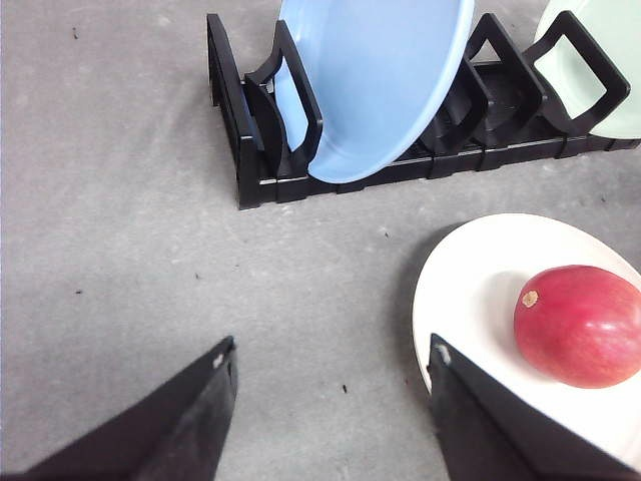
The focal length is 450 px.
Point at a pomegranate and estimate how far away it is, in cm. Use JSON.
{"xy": [581, 325], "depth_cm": 26.3}
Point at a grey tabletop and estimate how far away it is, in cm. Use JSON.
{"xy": [121, 252], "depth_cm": 31.4}
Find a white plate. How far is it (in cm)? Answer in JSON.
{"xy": [481, 272], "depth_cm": 35.2}
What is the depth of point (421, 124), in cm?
26.8
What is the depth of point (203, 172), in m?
0.36
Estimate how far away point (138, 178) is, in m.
0.34
